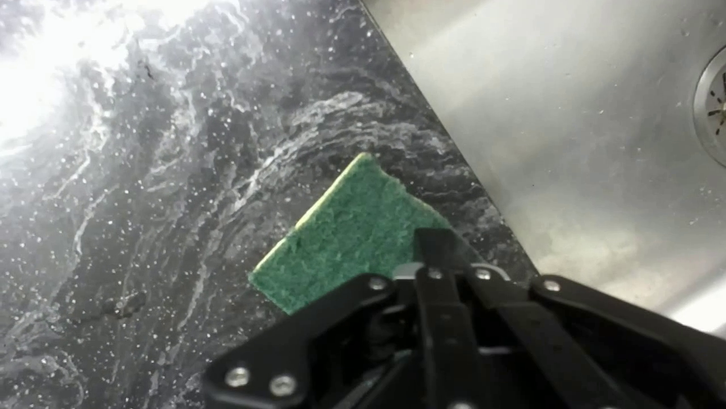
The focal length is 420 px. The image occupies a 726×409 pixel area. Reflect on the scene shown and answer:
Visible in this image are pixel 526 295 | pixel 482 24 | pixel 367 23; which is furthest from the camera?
pixel 482 24

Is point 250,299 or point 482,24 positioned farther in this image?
point 482,24

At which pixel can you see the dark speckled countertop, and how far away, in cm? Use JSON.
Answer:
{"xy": [141, 227], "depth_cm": 17.9}

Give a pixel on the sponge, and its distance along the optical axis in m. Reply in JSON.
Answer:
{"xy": [346, 233], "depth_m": 0.172}

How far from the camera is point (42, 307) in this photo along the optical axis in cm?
18.1

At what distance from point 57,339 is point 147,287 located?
0.046m

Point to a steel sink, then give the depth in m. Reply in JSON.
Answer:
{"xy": [566, 141], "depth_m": 0.329}

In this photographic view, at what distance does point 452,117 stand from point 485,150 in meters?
0.037

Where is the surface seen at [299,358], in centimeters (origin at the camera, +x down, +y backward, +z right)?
(3.3, -9.1, -1.4)

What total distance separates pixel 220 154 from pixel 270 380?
11.3 centimetres

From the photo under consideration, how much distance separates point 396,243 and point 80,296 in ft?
0.456

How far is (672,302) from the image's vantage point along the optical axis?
0.338 m

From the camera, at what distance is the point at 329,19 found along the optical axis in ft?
0.548

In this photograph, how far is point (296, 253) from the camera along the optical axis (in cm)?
17.2

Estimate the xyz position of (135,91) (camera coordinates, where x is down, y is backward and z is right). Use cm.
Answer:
(-4.6, -16.8, -9.2)

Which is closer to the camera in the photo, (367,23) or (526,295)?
(526,295)

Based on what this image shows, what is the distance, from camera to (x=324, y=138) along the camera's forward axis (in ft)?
0.574

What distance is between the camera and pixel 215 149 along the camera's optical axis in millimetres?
174

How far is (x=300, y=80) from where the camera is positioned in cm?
17.0

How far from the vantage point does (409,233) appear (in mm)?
174
